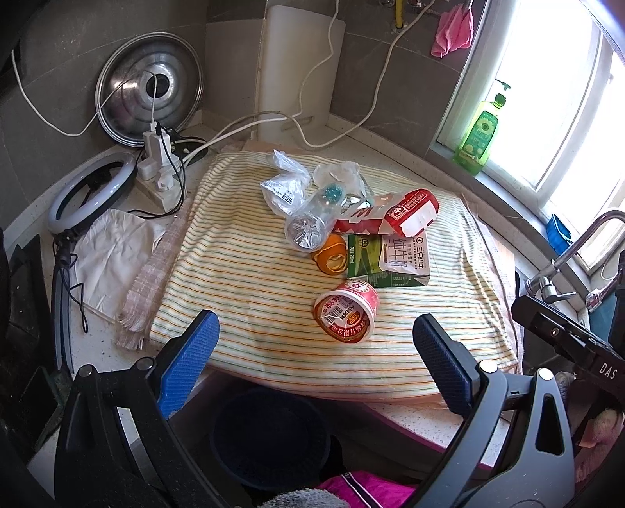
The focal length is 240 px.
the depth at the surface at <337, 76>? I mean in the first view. 57.6 centimeters
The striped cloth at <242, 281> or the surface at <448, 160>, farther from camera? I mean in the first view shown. The surface at <448, 160>
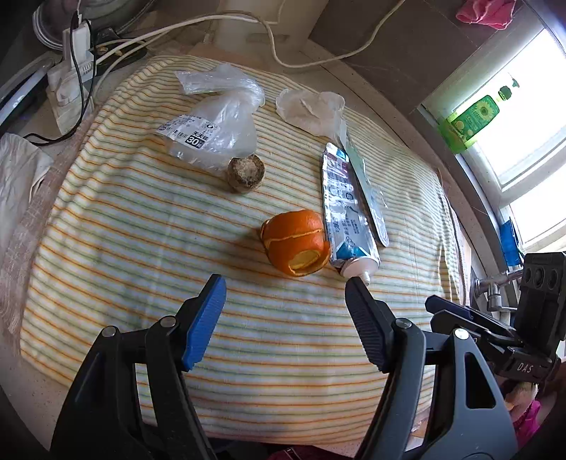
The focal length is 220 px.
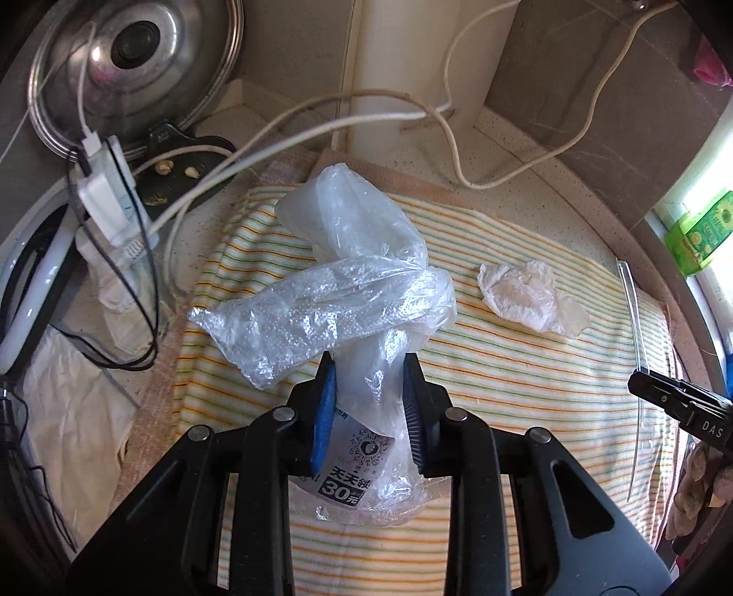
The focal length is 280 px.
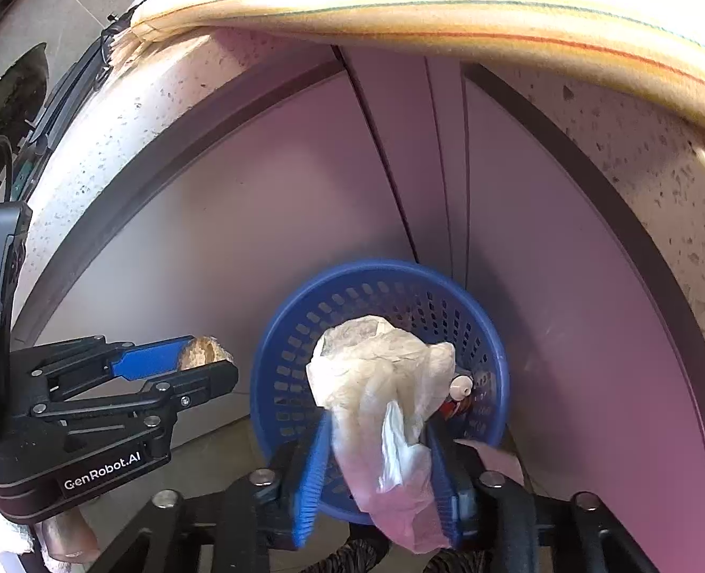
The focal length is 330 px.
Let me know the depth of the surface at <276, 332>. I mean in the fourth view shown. 33.2 centimeters
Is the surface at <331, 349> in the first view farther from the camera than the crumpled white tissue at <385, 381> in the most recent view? Yes
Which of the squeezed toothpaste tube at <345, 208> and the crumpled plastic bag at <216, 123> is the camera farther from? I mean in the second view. The squeezed toothpaste tube
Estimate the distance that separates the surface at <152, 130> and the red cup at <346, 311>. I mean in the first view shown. 45.6 centimeters
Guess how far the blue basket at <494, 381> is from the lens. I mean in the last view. 25.7 centimeters
